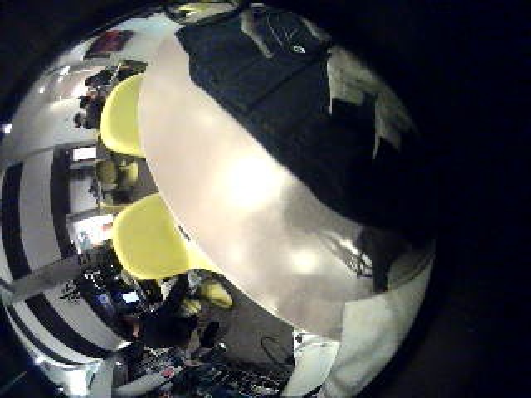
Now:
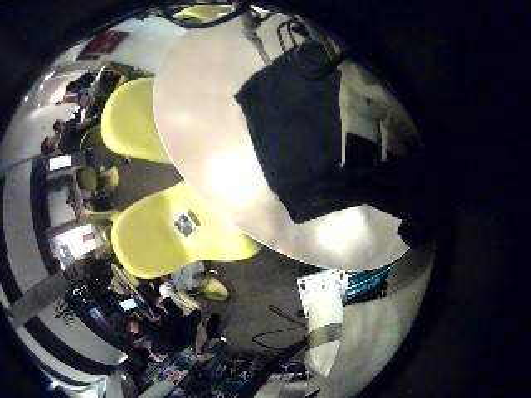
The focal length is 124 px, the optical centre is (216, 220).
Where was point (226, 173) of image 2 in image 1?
[192, 175]
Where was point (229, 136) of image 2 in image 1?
[196, 119]
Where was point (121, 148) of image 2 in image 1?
[115, 146]
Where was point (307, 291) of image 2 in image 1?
[302, 343]
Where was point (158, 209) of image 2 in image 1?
[160, 211]
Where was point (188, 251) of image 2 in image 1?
[189, 256]
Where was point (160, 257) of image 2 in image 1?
[158, 260]
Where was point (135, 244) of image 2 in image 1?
[133, 243]
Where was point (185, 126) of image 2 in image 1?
[157, 117]
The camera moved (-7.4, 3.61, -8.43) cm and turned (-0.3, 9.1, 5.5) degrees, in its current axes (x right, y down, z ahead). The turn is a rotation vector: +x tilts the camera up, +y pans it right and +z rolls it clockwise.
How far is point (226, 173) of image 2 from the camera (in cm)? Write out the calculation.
In image 1: (192, 175)
Lens distortion: small
With the camera's turn undone = (192, 175) rotated by (0.3, -9.1, -5.5) degrees = (166, 176)
Disparity in x = 166 - 226 = -60 px
Pixels from centre = 166 - 216 = -50 px
Depth = (focal length * move right - pixels from centre * move ahead) / disparity = (124 * (-7.4) - (-50) * (-8.43)) / (-60) = (-917.6 - 421.5) / (-60) = -1339.1 / (-60) = 22.3 cm
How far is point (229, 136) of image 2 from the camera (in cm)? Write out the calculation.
In image 1: (196, 119)
Lens distortion: too large to triangulate
Depth: about 19.2 cm
